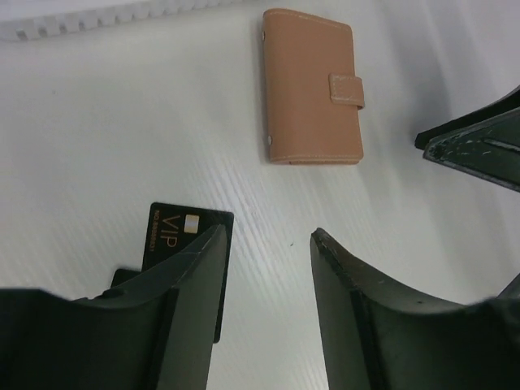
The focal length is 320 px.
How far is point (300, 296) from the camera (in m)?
0.231
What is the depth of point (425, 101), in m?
0.302
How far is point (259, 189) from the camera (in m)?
0.221
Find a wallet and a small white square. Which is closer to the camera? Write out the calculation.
Wallet: pixel (313, 85), depth ≈ 22.2 cm
Small white square: pixel (192, 219), depth ≈ 20.0 cm
Depths: 20.0 < 22.2
Answer: small white square
